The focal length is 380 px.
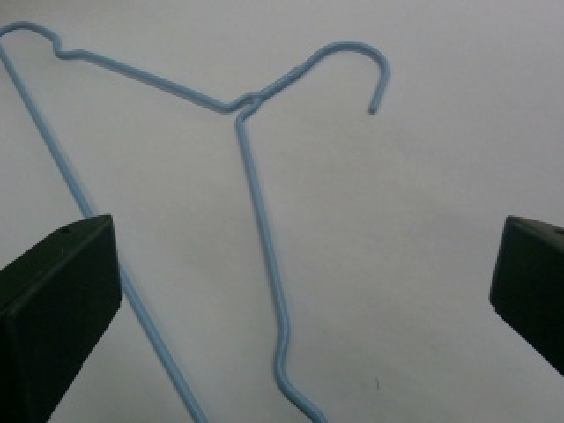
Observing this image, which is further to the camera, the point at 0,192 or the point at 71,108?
the point at 71,108

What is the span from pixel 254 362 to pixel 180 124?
0.146 meters

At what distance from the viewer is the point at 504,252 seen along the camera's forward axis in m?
0.089

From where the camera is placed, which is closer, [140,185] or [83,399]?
[83,399]

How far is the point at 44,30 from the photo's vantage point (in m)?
0.285

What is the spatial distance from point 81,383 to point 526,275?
0.176m

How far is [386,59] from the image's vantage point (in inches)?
9.63

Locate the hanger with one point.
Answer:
(247, 177)

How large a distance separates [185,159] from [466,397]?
0.178 m

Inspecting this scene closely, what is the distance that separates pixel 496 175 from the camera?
0.654 ft

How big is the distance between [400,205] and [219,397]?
4.88 inches

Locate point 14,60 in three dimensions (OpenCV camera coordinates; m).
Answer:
(-0.197, -0.112, 0.273)

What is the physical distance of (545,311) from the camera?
80 millimetres

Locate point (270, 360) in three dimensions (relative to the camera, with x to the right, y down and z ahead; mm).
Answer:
(-5, 65, 165)

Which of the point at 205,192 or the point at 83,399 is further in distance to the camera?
the point at 205,192

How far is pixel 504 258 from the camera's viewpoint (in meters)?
0.089

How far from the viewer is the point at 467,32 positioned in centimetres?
25.0

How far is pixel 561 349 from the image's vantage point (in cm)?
7.7
